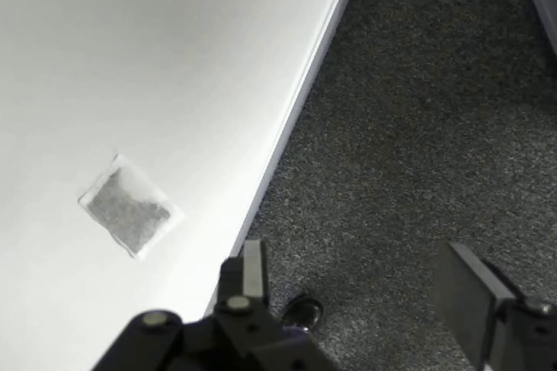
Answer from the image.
If I'm looking through this camera, how far away is the loose teabag? I need it in centimeters. 49.4
From this photo, how wide is the loose teabag? I need it in centimeters. 7.7
